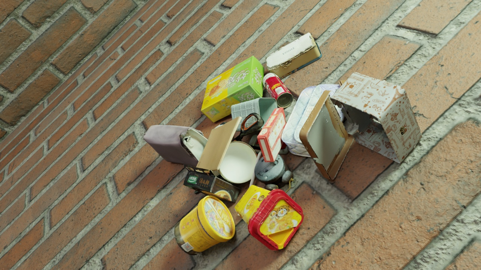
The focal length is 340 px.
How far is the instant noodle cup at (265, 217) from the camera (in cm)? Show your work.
Edges: (243, 194), (294, 233)
True span ≈ 14.6 cm
Apparent span = √((294 - 243)² + (233 - 194)²) = 64 px
Distance from the camera = focal length · true span / apparent span = 340 · 14.6 / 64 = 77.6 cm
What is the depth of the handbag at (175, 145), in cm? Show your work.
Edges: (143, 137), (204, 149)
True span ≈ 19.6 cm
Apparent span = √((204 - 143)² + (149 - 137)²) = 62 px
Distance from the camera = focal length · true span / apparent span = 340 · 19.6 / 62 = 107.5 cm
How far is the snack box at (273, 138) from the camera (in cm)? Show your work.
Edges: (276, 108), (265, 161)
True span ≈ 13.9 cm
Apparent span = √((276 - 265)² + (161 - 108)²) = 54 px
Distance from the camera = focal length · true span / apparent span = 340 · 13.9 / 54 = 87.5 cm
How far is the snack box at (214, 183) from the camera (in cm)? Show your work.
Edges: (186, 175), (239, 193)
True span ≈ 15.0 cm
Apparent span = √((239 - 186)² + (193 - 175)²) = 56 px
Distance from the camera = focal length · true span / apparent span = 340 · 15.0 / 56 = 91.1 cm
